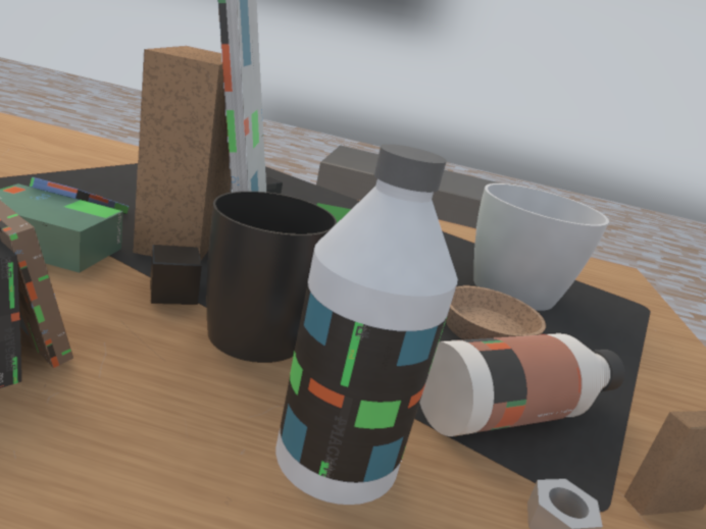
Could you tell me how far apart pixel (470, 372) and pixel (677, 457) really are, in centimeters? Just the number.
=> 11.8
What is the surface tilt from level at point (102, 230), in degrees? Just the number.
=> 90
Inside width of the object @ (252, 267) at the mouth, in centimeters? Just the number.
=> 8.1
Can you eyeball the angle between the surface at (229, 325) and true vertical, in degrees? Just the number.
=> 6
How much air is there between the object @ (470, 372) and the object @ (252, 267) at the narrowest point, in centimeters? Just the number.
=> 8.1
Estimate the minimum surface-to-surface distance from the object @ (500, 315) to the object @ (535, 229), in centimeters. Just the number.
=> 2.5
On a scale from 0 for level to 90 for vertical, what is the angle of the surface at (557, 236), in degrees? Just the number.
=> 85
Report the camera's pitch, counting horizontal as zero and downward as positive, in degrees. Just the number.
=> 22
